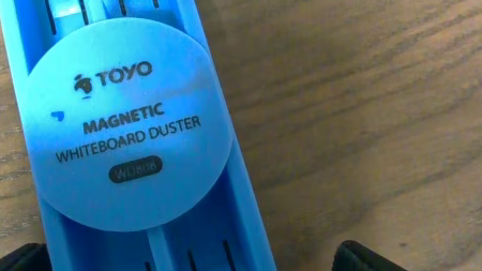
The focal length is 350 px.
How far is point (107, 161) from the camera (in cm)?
8.3
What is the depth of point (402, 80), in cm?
11.5
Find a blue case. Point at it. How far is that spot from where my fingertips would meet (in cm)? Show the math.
Where the fingertips would meet: pixel (188, 269), depth ≈ 9.5 cm
Blue case: pixel (157, 244), depth ≈ 8.4 cm
Forward = object depth - fingertip depth = 8.4 - 9.5 = -1.1 cm
Right of the fingertips ≈ -0.7 cm
Down from the fingertips ≈ -1.0 cm
Distance = √(forward² + right² + down²) = √((-1.1)² + (-0.7)² + (-1.0)²) = 1.6 cm
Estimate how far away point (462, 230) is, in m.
0.108
